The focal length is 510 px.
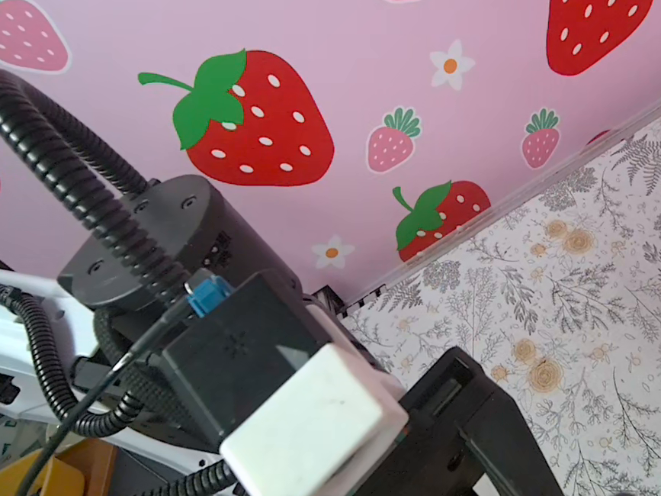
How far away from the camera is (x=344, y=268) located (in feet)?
2.731

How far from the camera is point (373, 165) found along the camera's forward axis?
731 millimetres

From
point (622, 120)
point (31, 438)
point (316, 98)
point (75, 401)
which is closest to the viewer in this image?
point (75, 401)

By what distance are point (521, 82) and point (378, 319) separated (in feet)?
1.240

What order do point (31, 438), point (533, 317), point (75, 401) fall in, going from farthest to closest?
1. point (31, 438)
2. point (533, 317)
3. point (75, 401)

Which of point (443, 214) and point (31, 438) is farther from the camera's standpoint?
point (31, 438)

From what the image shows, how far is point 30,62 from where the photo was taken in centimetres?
61.2

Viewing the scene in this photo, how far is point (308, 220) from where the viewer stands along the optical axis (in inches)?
30.36

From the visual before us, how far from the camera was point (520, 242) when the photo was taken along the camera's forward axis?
682 mm

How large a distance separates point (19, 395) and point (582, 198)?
2.076 ft

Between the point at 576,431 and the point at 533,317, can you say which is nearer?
the point at 576,431

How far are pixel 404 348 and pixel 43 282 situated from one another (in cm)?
46.2

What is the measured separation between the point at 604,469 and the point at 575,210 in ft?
1.093

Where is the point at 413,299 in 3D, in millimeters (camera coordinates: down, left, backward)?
(69, -122, -735)

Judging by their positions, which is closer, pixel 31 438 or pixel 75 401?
pixel 75 401

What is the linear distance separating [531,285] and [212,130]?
434mm

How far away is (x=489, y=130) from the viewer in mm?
722

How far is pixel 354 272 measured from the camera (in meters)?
0.839

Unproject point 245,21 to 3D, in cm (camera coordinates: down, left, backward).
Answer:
(-23.2, 8.5, -60.4)

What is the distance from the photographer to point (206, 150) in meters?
0.691

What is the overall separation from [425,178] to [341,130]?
14.6 cm

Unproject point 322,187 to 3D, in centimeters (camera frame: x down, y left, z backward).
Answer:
(-7.9, 0.4, -74.1)

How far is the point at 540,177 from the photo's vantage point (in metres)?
0.766
